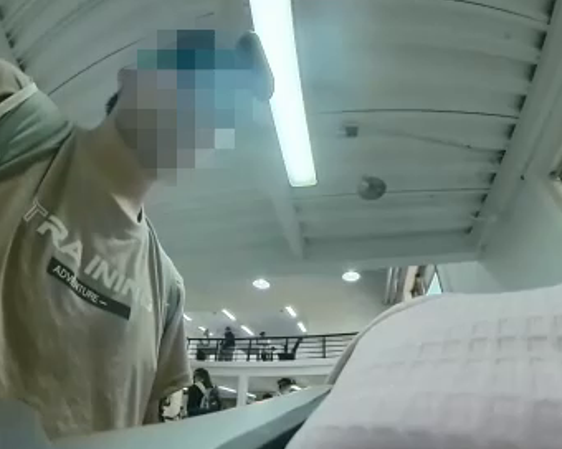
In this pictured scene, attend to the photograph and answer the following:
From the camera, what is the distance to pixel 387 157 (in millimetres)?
1827

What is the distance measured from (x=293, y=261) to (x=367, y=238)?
0.829m

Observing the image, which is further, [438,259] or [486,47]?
[438,259]

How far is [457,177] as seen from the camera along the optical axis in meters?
1.785

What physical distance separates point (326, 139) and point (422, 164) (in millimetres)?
799

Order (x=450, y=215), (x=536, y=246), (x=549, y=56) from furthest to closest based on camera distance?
1. (x=450, y=215)
2. (x=536, y=246)
3. (x=549, y=56)

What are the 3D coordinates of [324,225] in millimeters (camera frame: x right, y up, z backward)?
(430, -4, -2503)

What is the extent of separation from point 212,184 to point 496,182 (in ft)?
8.370

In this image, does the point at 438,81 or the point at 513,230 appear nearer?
the point at 438,81

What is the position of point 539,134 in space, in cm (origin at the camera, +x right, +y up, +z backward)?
(172.4, 74.7, -111.4)

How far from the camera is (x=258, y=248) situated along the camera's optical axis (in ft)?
9.467

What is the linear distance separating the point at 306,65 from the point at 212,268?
2.303 m

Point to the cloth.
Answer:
(551, 388)

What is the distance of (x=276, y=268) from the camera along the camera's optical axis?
2.674 meters

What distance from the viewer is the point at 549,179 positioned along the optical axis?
1156 mm

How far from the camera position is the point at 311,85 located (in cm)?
157.0

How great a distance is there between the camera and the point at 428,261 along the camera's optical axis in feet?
7.401

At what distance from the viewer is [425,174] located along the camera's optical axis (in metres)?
1.845
